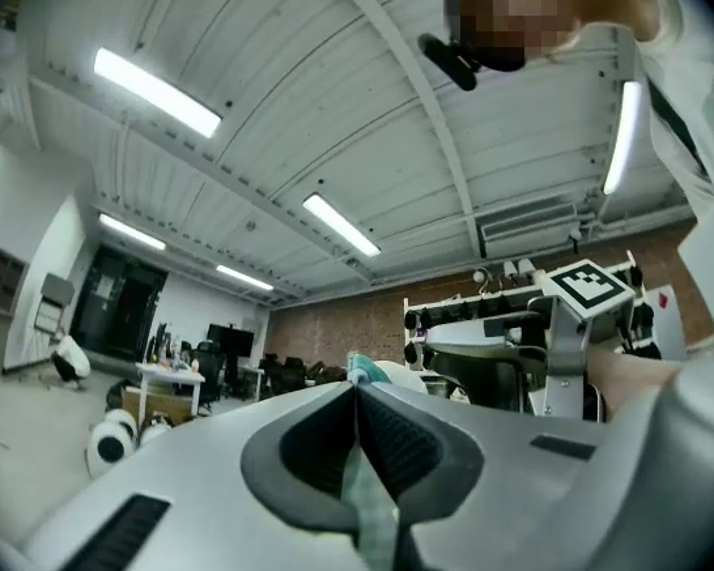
In terms of distance from the camera, by what margin does the point at [403, 231] exceed the point at [246, 207]? (in m) Reply in plain English.
Along the viewing axis, the point at [403, 231] lies beyond the point at [246, 207] by 0.4 m.
What's the range from the camera to the point at [530, 259]? (in m) Reply in plain English.
From the lens, the point at [530, 259] is about 2.4 m away.
Depth reading at the point at [375, 182]? (in m) Reply in plain English.
The distance from the camera to the point at [375, 182] is 2.0 m.
